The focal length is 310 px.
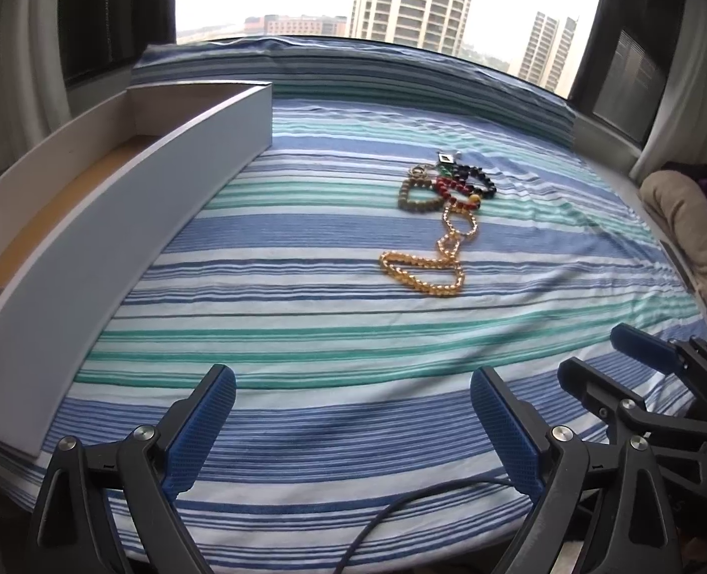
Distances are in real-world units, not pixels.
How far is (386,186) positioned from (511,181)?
243mm

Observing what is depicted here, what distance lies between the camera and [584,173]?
59.4 centimetres

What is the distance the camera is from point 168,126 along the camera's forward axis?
398 mm

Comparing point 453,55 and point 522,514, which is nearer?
point 522,514

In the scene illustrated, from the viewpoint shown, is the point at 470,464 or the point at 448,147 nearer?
the point at 470,464

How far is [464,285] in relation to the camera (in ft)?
0.929

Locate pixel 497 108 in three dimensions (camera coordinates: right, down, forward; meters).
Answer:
(0.369, -0.453, 0.628)

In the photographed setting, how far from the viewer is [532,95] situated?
609 mm

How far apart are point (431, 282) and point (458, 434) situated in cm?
13.9

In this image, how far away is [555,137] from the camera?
67.7 centimetres

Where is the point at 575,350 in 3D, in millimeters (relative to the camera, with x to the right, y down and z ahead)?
(224, 65, 249)

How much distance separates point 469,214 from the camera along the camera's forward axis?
35.5 centimetres

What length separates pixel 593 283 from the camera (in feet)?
1.048

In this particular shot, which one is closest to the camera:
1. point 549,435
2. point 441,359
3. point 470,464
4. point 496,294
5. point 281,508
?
point 549,435

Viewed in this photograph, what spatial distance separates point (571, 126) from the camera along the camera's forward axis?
26.02 inches

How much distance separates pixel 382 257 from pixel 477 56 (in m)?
0.823

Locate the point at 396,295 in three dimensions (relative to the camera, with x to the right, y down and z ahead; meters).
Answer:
(0.037, 0.008, 0.264)

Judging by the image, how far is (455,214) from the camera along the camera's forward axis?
1.167 ft

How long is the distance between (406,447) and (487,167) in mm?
461

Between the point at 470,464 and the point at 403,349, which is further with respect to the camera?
the point at 403,349

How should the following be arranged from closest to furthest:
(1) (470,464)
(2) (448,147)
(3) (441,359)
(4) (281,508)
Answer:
1. (4) (281,508)
2. (1) (470,464)
3. (3) (441,359)
4. (2) (448,147)

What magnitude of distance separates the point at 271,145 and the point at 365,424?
0.392m

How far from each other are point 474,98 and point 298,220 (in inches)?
23.94
